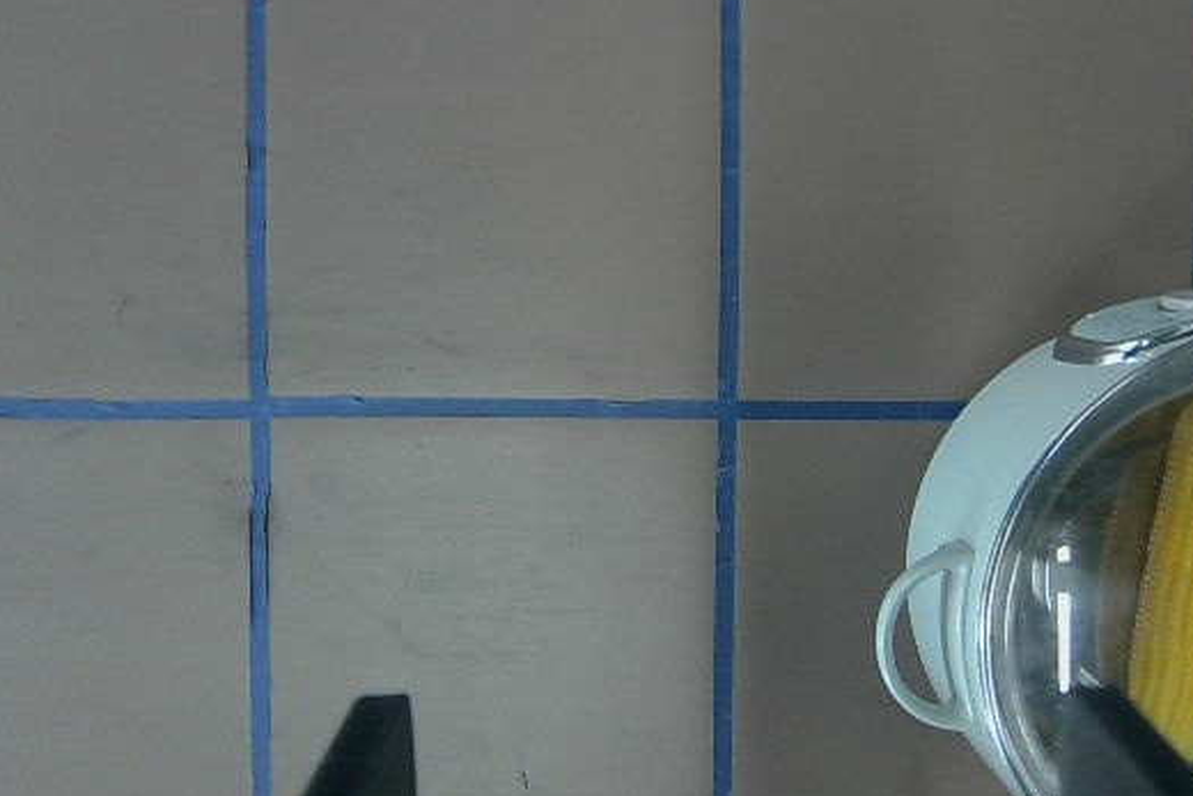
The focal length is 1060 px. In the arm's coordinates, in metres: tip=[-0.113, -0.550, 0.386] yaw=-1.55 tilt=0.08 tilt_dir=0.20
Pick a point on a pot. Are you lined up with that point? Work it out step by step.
Pot: at (960, 492)
Where the gripper would land: (682, 424)
Error right in the image ≈ 0.119 m
Error up in the image ≈ -0.020 m
Image right, in the arm's axes = (cos(yaw), sin(yaw)) = (cos(-1.55), sin(-1.55)) = (0.021, -1.000)
Image up, in the arm's axes = (-sin(yaw), cos(yaw)) = (1.000, 0.021)
Move = error right · image right + error up · image up = 0.119 · (0.021, -1.000) + (-0.020) · (1.000, 0.021) = (-0.018, -0.119) m
Target = tip + move = (-0.113, -0.550) + (-0.018, -0.119) = (-0.131, -0.669) m
Length of the move = √((-0.018)² + (-0.119)²) = 0.120 m
Lined up (within 0.02 m)? 0.120 ≥ 0.02, so no
